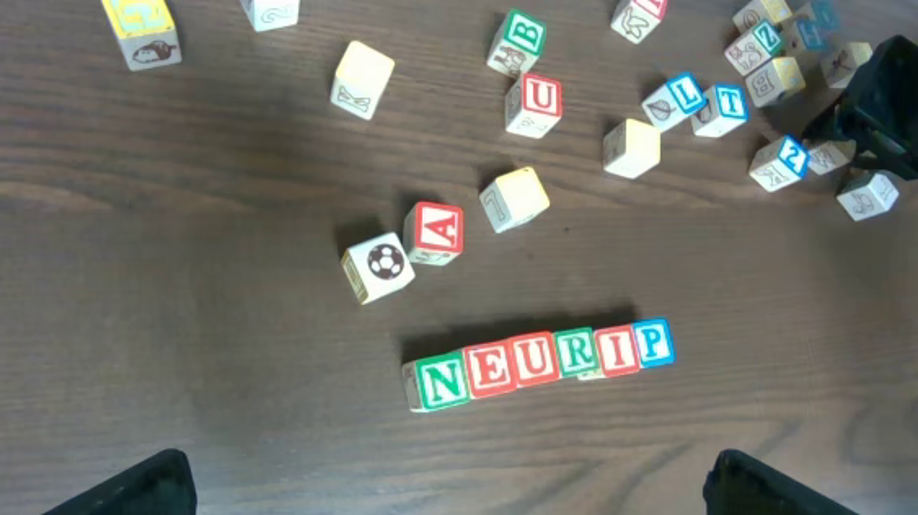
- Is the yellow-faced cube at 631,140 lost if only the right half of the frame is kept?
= no
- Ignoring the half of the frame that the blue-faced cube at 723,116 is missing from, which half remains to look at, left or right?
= right
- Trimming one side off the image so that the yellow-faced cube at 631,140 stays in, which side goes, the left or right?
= left
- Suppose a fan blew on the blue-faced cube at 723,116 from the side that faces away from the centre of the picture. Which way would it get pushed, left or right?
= left
